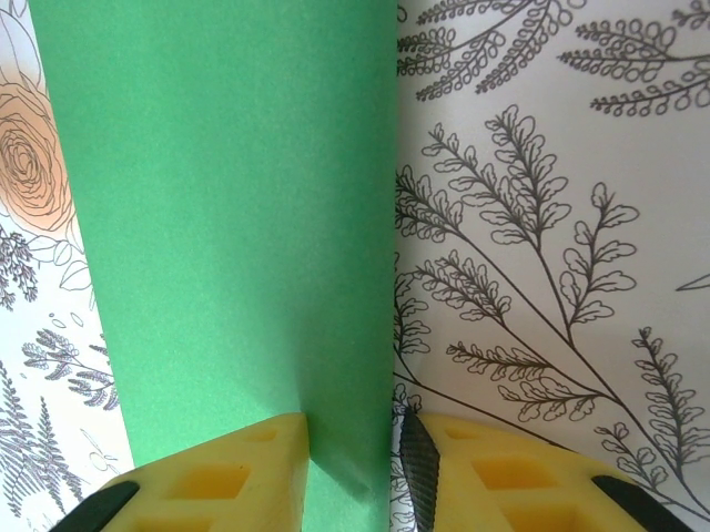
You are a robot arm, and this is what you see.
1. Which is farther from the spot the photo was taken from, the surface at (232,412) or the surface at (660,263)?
The surface at (232,412)
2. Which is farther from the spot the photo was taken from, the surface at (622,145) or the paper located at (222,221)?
The paper located at (222,221)
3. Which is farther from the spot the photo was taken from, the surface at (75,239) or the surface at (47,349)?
The surface at (47,349)
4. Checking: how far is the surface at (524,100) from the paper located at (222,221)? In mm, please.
Approx. 59 millimetres
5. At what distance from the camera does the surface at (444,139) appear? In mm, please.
Approx. 70 millimetres
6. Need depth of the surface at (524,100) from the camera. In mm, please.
Approx. 64 millimetres
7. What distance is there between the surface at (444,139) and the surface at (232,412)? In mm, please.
Approx. 80 millimetres
